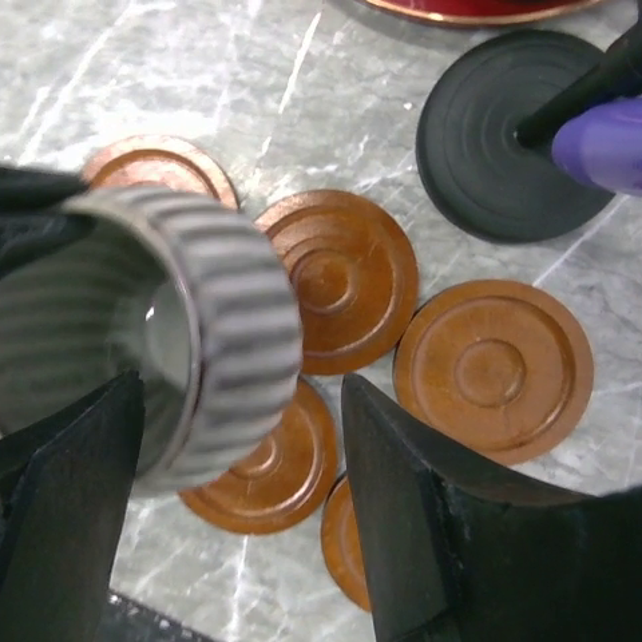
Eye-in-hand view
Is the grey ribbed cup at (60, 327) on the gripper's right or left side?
Left.

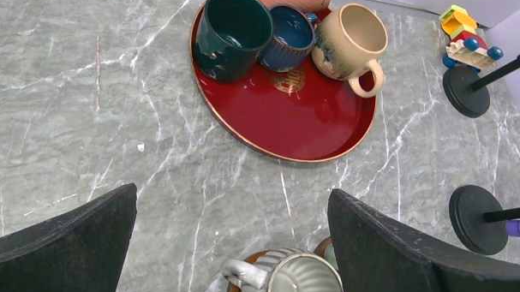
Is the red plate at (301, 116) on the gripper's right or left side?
Right.

